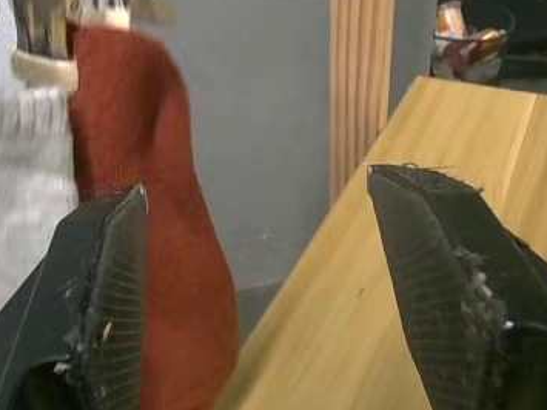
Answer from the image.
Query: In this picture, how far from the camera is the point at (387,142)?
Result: ~18.1 inches
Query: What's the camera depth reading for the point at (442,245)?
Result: ~3.0 inches
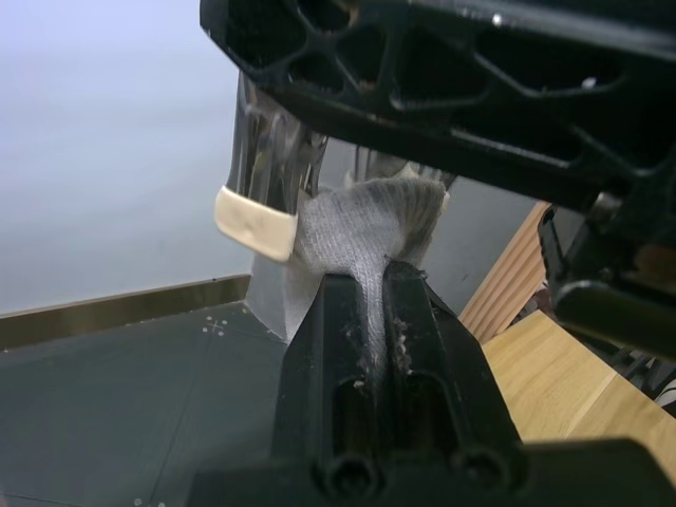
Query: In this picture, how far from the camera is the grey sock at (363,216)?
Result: ~3.4 inches
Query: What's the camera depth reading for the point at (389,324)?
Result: ~2.8 inches
